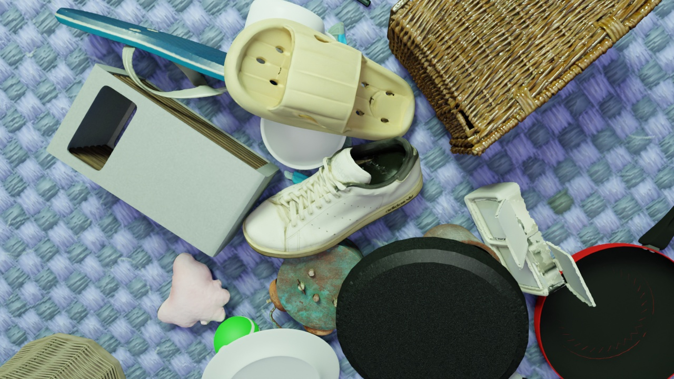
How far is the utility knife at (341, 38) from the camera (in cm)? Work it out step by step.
Edge pixels: (334, 24), (351, 145)
Real size across the view ≈ 16.1 cm
Size in pixels = √((351 - 334)² + (145 - 24)²) = 122 px
Focal length ≈ 480 px
Depth = focal length × real size / size in pixels = 480 × 16.1 / 122 = 63.3 cm
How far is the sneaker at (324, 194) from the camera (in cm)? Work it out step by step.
Edge pixels: (251, 247), (416, 150)
Real size across the view ≈ 23.3 cm
Size in pixels = √((416 - 251)² + (247 - 150)²) = 191 px
Depth = focal length × real size / size in pixels = 480 × 23.3 / 191 = 58.6 cm
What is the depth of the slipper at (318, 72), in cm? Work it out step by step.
Edge pixels: (225, 55), (413, 119)
Real size across the view ≈ 22.3 cm
Size in pixels = √((413 - 225)² + (119 - 55)²) = 199 px
Depth = focal length × real size / size in pixels = 480 × 22.3 / 199 = 53.8 cm
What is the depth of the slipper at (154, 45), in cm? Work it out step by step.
Edge pixels: (56, 18), (223, 70)
Real size across the view ≈ 21.4 cm
Size in pixels = √((223 - 56)² + (70 - 18)²) = 175 px
Depth = focal length × real size / size in pixels = 480 × 21.4 / 175 = 58.7 cm
